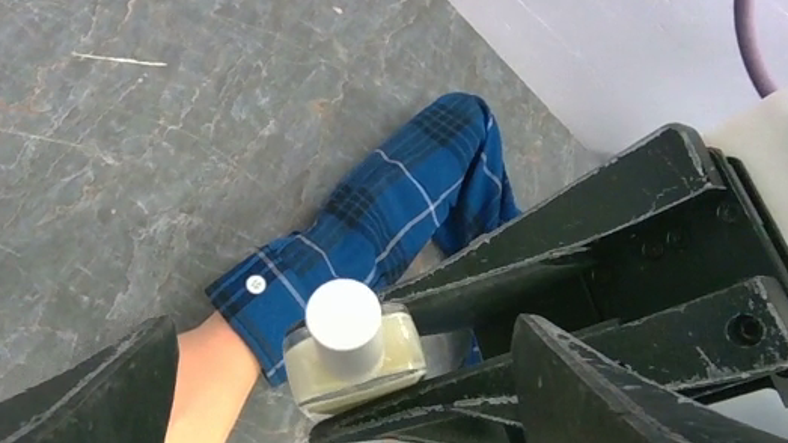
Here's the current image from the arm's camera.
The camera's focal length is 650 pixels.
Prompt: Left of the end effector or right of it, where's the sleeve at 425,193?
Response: right

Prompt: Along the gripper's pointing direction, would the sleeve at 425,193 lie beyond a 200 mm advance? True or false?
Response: true

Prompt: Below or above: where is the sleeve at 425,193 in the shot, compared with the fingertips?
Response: above

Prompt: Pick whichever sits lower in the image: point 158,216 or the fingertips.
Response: the fingertips

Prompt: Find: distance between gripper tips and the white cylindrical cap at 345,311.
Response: ~15 mm

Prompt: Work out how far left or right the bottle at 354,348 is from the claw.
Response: right 2 mm

